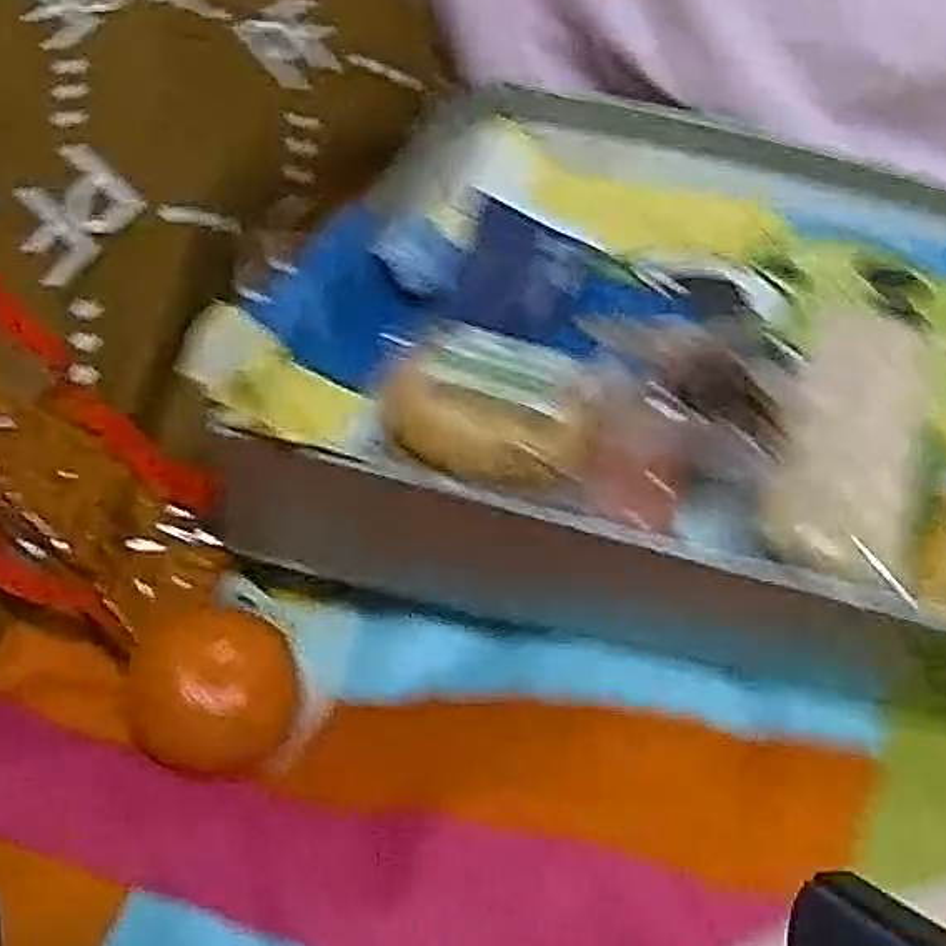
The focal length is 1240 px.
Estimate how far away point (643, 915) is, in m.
0.221
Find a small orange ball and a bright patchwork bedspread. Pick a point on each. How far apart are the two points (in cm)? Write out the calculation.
Small orange ball: at (214, 697), depth ≈ 24.6 cm
Bright patchwork bedspread: at (387, 861), depth ≈ 22.8 cm
Gap in the image plane ≈ 4.5 cm
Depth gap = 24.6 - 22.8 = 1.8 cm
Straight-line distance = √(gap in the image plane² + depth gap²) = √(4.5² + 1.8²) = 4.8 cm
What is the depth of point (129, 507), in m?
0.291
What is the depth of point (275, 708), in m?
0.250
